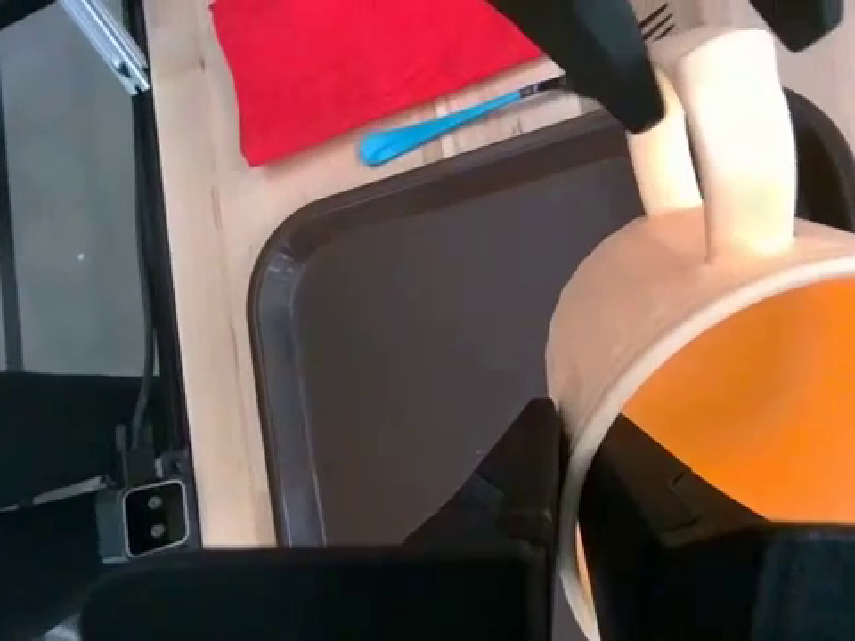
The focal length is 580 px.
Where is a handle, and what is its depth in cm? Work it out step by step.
Pixel: (390, 143)
Edge pixels: (361, 154), (510, 104)
Span in pixels = √((510 - 361)² + (154 - 104)²) = 157 px
True span ≈ 10.2 cm
Depth = focal length · true span / span in pixels = 580 · 10.2 / 157 = 37.7 cm
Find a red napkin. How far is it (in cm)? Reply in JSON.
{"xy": [339, 61], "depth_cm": 37.9}
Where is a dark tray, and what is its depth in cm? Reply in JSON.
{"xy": [414, 269], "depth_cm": 35.8}
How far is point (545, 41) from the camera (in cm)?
10.0
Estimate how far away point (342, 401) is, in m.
0.368
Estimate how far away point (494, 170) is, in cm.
33.9
